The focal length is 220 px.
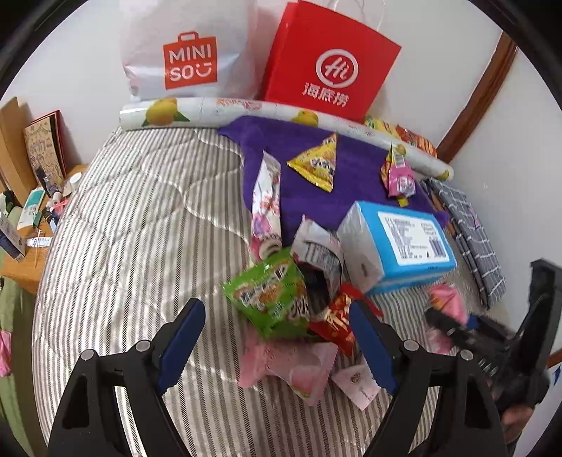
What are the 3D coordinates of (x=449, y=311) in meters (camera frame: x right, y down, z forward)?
(0.168, 0.066, 0.155)

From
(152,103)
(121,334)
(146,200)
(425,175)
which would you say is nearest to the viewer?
(121,334)

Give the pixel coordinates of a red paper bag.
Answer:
(327, 60)

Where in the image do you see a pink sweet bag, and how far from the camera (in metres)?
(400,179), 0.303 metres

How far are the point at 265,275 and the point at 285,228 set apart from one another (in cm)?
6.1

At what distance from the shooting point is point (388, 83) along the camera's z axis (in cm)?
40.8

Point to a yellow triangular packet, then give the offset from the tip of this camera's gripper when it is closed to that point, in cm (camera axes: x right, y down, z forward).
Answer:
(318,163), offset (5.7, -14.6, 15.1)

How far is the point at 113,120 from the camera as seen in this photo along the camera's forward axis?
0.370 m

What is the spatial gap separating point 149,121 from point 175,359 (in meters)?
0.362

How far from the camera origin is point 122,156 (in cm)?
24.5

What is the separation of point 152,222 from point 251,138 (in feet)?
0.533

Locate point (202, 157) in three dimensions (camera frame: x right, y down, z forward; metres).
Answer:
(-0.107, -0.125, 0.281)

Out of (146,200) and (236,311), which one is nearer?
(236,311)

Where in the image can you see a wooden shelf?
(26, 269)

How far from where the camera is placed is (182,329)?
83 mm

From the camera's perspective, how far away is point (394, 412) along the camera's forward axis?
1.61 inches

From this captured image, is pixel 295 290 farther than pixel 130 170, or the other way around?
pixel 130 170

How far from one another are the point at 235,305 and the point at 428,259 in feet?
0.693

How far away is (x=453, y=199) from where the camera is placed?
41.3cm

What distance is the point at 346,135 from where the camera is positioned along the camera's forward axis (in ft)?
1.210

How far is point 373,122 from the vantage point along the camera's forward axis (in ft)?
1.473

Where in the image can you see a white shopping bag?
(183, 53)

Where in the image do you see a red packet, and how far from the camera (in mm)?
(334, 323), 174 mm
